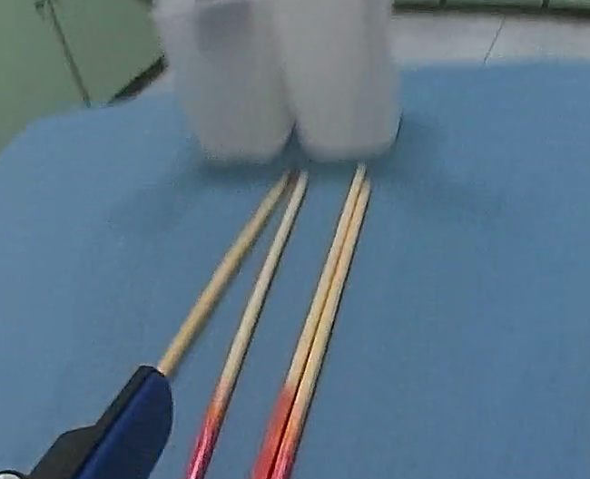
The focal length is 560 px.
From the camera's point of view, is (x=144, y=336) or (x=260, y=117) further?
(x=260, y=117)

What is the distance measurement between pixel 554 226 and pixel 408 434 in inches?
5.44

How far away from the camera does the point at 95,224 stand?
37.0cm

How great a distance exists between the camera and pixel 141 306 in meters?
0.298

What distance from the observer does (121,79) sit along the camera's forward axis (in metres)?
1.807

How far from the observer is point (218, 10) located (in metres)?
0.305

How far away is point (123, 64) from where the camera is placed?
1806mm

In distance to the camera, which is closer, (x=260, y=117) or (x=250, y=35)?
(x=250, y=35)

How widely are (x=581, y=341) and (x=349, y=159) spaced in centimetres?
19.2

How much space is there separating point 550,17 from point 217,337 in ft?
6.112

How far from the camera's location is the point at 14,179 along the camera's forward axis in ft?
1.513

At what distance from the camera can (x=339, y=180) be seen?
0.340m

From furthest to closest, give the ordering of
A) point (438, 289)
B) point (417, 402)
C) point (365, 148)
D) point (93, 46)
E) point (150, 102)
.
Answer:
1. point (93, 46)
2. point (150, 102)
3. point (365, 148)
4. point (438, 289)
5. point (417, 402)

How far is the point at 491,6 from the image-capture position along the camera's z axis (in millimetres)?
1754

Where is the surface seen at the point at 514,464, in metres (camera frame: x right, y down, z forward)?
(0.078, 0.085, 0.183)

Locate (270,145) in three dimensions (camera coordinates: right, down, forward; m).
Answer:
(-0.017, -0.064, 0.378)

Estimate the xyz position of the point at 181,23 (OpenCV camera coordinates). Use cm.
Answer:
(-7.2, -12.8, 31.4)

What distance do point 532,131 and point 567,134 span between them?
0.94 inches

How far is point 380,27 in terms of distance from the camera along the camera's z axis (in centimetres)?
30.2

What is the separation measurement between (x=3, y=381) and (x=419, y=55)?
1581 mm

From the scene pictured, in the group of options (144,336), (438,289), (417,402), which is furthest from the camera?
(144,336)

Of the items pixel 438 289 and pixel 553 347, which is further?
pixel 438 289

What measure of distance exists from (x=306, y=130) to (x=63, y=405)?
225 millimetres
